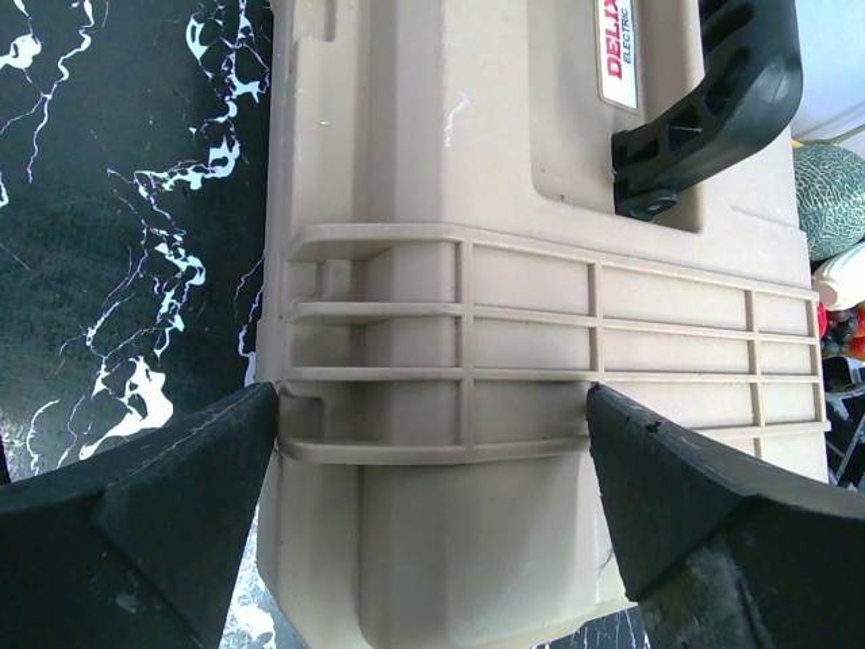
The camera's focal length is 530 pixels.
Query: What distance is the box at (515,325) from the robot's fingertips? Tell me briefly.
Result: Around 3.2 cm to the box at (515,325).
